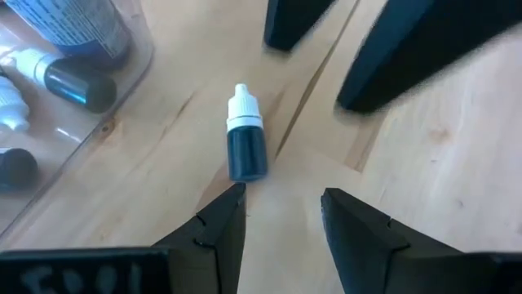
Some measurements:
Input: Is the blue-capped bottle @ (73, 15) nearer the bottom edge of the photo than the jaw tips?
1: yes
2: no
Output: 2
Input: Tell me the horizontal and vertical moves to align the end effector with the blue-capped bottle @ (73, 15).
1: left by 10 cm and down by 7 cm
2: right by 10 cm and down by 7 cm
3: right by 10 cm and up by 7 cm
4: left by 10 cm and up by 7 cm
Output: 4
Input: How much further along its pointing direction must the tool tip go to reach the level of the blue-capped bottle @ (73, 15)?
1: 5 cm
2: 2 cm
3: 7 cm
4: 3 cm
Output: 4
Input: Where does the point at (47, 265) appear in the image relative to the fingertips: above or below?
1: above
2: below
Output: 2
